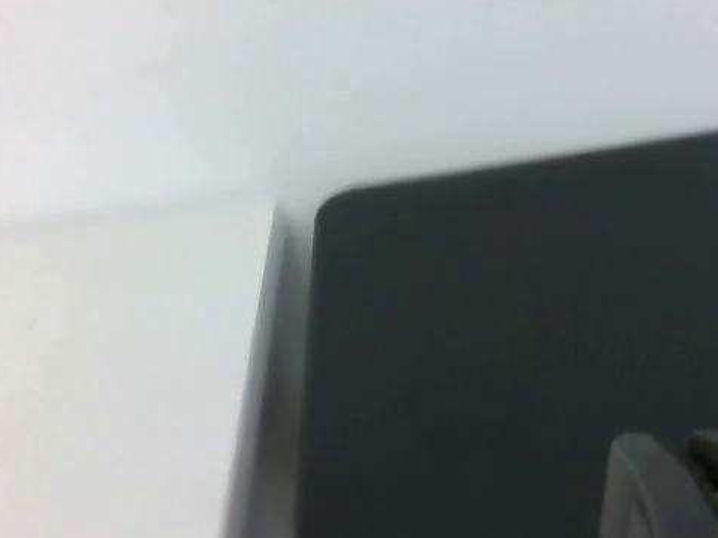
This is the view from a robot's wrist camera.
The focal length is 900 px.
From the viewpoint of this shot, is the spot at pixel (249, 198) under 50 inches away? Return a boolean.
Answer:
true
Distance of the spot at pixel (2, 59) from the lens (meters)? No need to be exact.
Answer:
It's 0.64 meters away.
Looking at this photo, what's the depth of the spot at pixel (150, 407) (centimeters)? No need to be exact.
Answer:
58 centimeters, roughly.
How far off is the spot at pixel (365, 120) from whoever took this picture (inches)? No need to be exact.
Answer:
Looks like 26 inches.
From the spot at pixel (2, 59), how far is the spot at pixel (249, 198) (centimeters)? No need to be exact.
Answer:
roughly 21 centimeters
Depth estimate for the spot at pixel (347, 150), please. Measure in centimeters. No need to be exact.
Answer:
Approximately 67 centimeters.
